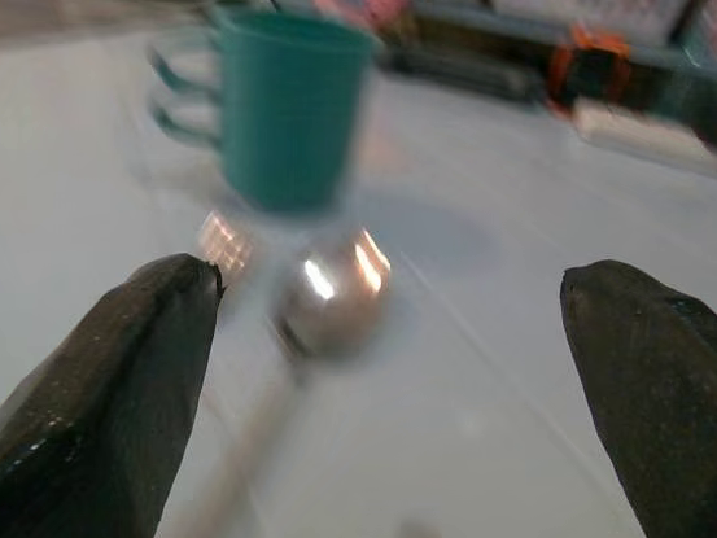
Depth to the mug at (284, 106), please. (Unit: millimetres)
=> 239 mm
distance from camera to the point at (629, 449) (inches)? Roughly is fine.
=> 3 in
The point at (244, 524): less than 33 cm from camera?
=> yes
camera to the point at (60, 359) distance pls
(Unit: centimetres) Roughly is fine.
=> 6 cm
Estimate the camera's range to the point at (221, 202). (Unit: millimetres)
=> 286 mm
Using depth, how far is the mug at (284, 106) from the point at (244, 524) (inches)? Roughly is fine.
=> 7 in
